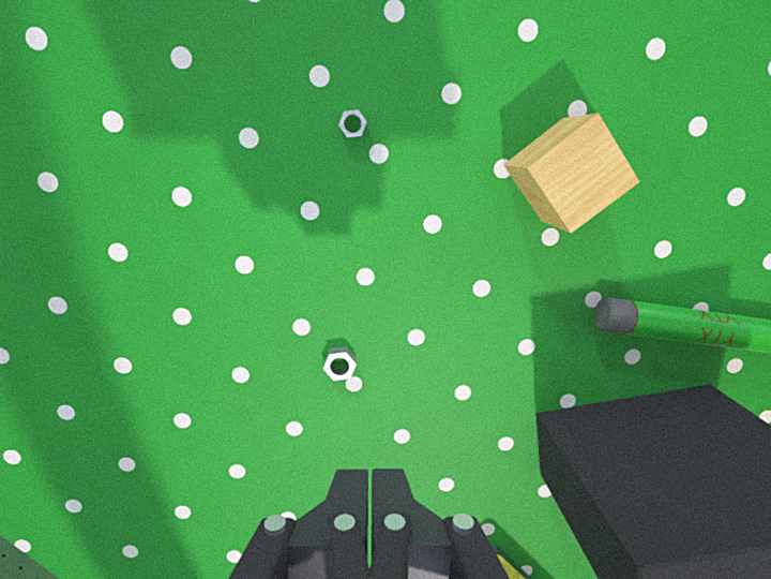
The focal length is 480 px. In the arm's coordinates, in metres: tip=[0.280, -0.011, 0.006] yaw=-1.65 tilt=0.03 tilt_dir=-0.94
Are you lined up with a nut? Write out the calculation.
Nut: at (339, 372)
Going straight down, the gripper lands at: (365, 353)
Gap right in the picture ~ -0.011 m
Gap up in the picture ~ -0.007 m
Picture right, in the arm's axes = (cos(yaw), sin(yaw)) = (cos(-1.65), sin(-1.65)) = (-0.079, -0.997)
Picture up, in the arm's axes = (-sin(yaw), cos(yaw)) = (0.997, -0.079)
Move = gap right * picture right + gap up * picture up = -0.011 * (-0.079, -0.997) + (-0.007) * (0.997, -0.079) = (-0.006, 0.012) m
Target = tip + move = (0.280, -0.011) + (-0.006, 0.012) = (0.274, 0.001) m
Distance to move = sqrt((-0.006)**2 + 0.012**2) = 0.013 m
Lined up (within 0.02 m)? 0.013 < 0.02, so yes
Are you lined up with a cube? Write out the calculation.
Cube: at (572, 172)
Going straight down, the gripper lands at: (365, 353)
Gap right in the picture ~ 0.074 m
Gap up in the picture ~ 0.083 m
Picture right, in the arm's axes = (cos(yaw), sin(yaw)) = (cos(-1.65), sin(-1.65)) = (-0.079, -0.997)
Picture up, in the arm's axes = (-sin(yaw), cos(yaw)) = (0.997, -0.079)
Move = gap right * picture right + gap up * picture up = 0.074 * (-0.079, -0.997) + 0.083 * (0.997, -0.079) = (0.077, -0.080) m
Target = tip + move = (0.280, -0.011) + (0.077, -0.080) = (0.357, -0.091) m
Distance to move = sqrt(0.077**2 + (-0.080)**2) = 0.111 m
Lined up (within 0.02 m)? 0.111 >= 0.02, so no
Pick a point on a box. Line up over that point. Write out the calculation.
Box: at (663, 484)
Going straight down, the gripper lands at: (365, 353)
Gap right in the picture ~ 0.109 m
Gap up in the picture ~ -0.026 m
Picture right, in the arm's axes = (cos(yaw), sin(yaw)) = (cos(-1.65), sin(-1.65)) = (-0.079, -0.997)
Picture up, in the arm's axes = (-sin(yaw), cos(yaw)) = (0.997, -0.079)
Move = gap right * picture right + gap up * picture up = 0.109 * (-0.079, -0.997) + (-0.026) * (0.997, -0.079) = (-0.035, -0.107) m
Target = tip + move = (0.280, -0.011) + (-0.035, -0.107) = (0.245, -0.118) m
Distance to move = sqrt((-0.035)**2 + (-0.107)**2) = 0.113 m
Lined up before moving (within 0.02 m)? 0.113 >= 0.02, so no
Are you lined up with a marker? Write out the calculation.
Marker: at (682, 325)
Going straight down, the gripper lands at: (365, 353)
Gap right in the picture ~ 0.138 m
Gap up in the picture ~ 0.019 m
Picture right, in the arm's axes = (cos(yaw), sin(yaw)) = (cos(-1.65), sin(-1.65)) = (-0.079, -0.997)
Picture up, in the arm's axes = (-sin(yaw), cos(yaw)) = (0.997, -0.079)
Move = gap right * picture right + gap up * picture up = 0.138 * (-0.079, -0.997) + 0.019 * (0.997, -0.079) = (0.008, -0.139) m
Target = tip + move = (0.280, -0.011) + (0.008, -0.139) = (0.288, -0.150) m
Distance to move = sqrt(0.008**2 + (-0.139)**2) = 0.139 m
Lined up (within 0.02 m)? 0.139 >= 0.02, so no
